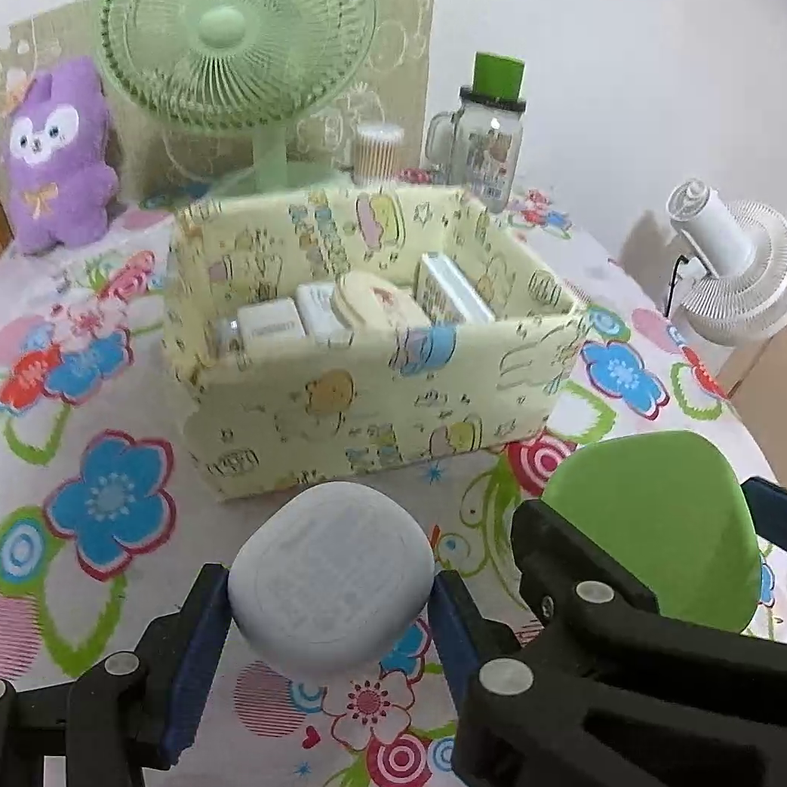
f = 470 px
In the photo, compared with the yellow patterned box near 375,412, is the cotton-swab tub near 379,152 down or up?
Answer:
up
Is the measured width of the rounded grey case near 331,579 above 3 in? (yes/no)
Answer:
no
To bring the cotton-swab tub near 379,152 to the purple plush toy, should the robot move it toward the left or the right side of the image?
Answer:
left
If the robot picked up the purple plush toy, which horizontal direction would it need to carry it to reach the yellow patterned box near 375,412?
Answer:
right
